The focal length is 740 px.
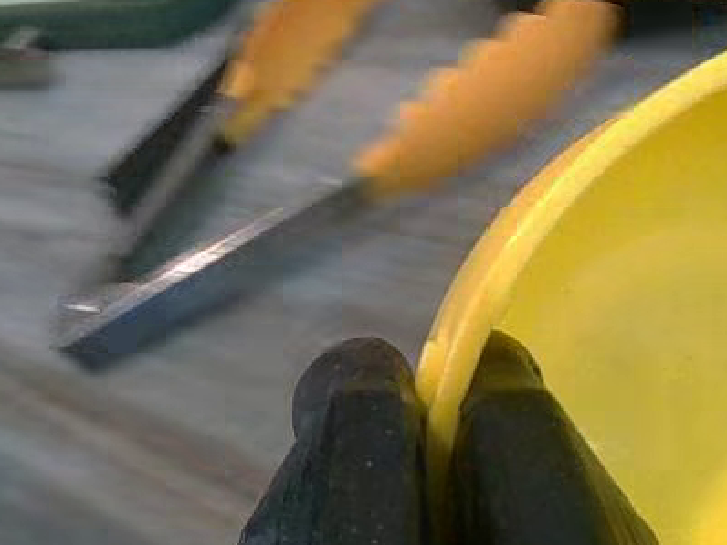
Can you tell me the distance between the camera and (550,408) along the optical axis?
0.072m

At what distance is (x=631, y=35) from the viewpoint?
23.8 centimetres

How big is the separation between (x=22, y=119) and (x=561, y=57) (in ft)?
0.780

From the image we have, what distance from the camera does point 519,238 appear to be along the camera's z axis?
0.078 metres

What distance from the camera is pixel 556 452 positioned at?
6.7cm

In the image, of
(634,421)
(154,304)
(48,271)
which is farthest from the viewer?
(48,271)

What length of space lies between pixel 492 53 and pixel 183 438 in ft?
0.440

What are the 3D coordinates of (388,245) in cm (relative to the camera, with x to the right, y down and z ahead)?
(0.7, -0.7, 21.2)

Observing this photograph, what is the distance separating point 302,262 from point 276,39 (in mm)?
92

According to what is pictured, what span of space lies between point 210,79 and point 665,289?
196 millimetres

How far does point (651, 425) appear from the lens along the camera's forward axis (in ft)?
0.413

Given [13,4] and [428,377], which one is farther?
[13,4]

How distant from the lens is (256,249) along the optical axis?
0.697 ft

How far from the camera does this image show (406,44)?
10.70 inches

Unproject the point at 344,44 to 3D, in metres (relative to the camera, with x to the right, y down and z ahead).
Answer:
(-0.007, -0.085, 0.283)

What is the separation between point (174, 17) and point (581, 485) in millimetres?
306

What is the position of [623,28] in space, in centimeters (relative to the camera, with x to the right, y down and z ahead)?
(8.2, -7.7, 24.1)

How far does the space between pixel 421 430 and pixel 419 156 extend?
0.141 meters

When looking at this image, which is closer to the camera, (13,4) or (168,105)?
(168,105)

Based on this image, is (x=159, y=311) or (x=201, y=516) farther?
(x=159, y=311)

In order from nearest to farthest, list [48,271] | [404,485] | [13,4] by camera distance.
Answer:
[404,485], [48,271], [13,4]

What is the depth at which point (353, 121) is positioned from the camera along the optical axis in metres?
0.252

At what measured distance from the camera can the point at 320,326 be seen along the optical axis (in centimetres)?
20.2
